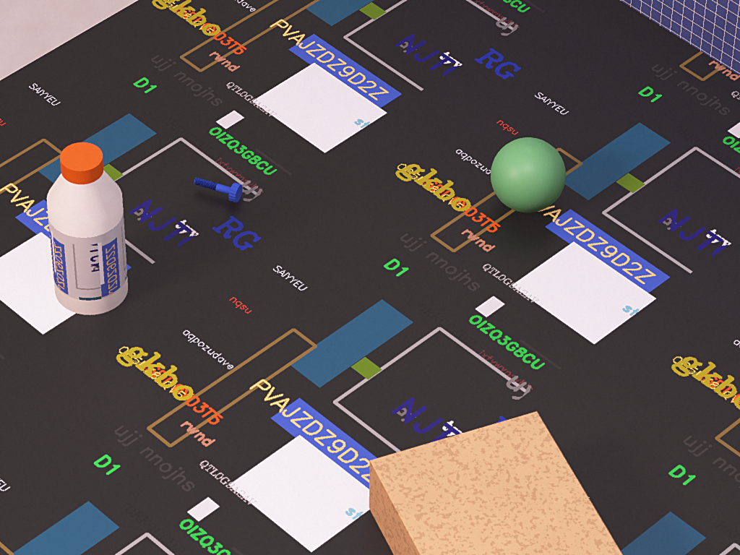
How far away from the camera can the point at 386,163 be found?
226.6cm

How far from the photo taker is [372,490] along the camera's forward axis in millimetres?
1998

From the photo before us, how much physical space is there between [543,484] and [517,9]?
1.834ft

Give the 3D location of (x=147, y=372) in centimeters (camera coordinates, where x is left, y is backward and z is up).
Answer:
(15.9, -210.7, -6.8)

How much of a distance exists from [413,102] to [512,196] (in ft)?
0.52

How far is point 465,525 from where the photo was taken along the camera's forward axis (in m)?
1.94

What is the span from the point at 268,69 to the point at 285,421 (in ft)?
1.24

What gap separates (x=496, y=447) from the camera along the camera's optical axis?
1.99m

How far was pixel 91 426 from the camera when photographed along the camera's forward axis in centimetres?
207.0

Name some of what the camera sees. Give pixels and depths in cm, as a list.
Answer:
- bottle [87,233]: 208.9 cm
- bolt [230,191]: 222.5 cm

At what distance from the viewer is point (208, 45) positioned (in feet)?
7.75

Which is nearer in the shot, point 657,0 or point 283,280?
point 283,280

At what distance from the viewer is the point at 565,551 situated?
6.328 feet

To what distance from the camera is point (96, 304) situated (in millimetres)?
2140

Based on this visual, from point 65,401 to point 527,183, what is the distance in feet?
1.26

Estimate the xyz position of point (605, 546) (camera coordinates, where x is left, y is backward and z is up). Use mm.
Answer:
(-155, -1932, -177)

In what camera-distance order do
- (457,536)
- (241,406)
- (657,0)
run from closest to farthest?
(457,536) < (241,406) < (657,0)
